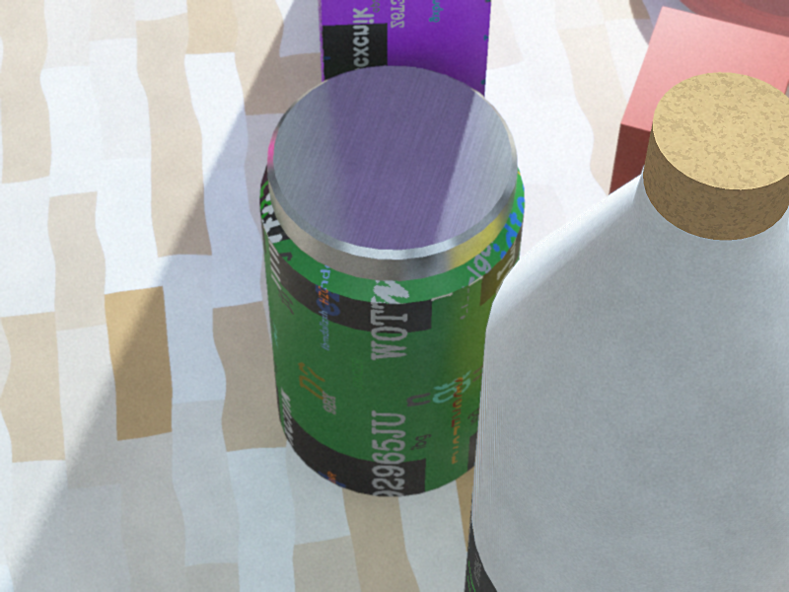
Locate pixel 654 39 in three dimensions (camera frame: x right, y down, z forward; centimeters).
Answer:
(10.2, -10.0, 70.7)

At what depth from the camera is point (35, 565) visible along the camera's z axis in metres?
0.640

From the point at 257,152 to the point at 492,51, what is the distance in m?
0.115

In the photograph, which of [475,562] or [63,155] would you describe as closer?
[475,562]

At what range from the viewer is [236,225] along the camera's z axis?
2.390 ft

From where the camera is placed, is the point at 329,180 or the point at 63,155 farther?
the point at 63,155

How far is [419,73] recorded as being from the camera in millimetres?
579

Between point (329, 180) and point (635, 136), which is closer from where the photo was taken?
point (329, 180)

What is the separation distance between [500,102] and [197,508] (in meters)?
0.228

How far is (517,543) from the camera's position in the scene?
434 millimetres

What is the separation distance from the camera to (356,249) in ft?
1.768

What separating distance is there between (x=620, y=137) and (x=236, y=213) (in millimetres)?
159

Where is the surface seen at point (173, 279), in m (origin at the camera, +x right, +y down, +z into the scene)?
(-0.088, -0.006, 0.713)

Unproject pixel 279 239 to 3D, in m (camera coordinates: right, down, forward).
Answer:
(-0.036, -0.018, 0.563)

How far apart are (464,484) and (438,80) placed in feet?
0.529

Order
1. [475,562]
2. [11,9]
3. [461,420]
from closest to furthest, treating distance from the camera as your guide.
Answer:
[475,562] → [461,420] → [11,9]

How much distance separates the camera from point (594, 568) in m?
0.416

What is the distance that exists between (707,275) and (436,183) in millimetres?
199

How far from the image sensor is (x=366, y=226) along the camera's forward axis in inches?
21.38

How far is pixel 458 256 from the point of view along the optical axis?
0.546 m

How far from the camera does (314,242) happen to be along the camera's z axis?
1.787ft

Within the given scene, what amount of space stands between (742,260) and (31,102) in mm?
470

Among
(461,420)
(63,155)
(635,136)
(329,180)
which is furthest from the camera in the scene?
(63,155)
